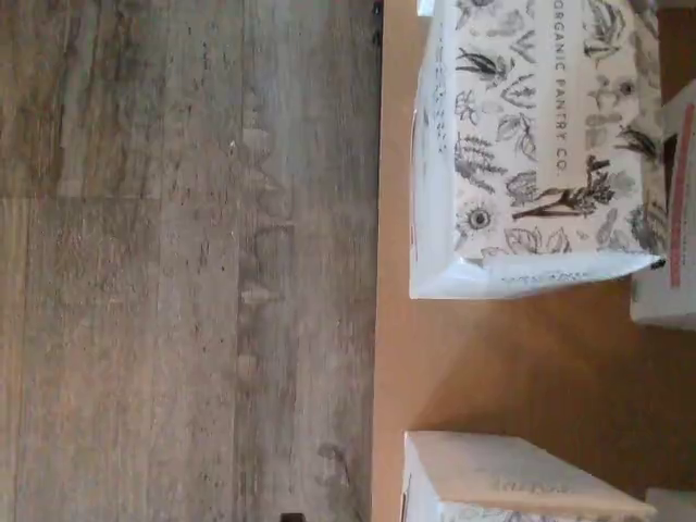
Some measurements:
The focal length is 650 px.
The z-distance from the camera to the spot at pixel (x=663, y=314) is 33.2 centimetres.
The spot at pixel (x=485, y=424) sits 37.3 centimetres from the camera.
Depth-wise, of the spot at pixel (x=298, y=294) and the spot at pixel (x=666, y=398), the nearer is the spot at pixel (x=666, y=398).
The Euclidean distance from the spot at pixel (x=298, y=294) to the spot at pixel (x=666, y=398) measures 23.6 centimetres.
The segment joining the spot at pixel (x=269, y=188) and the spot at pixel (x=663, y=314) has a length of 26.2 centimetres.
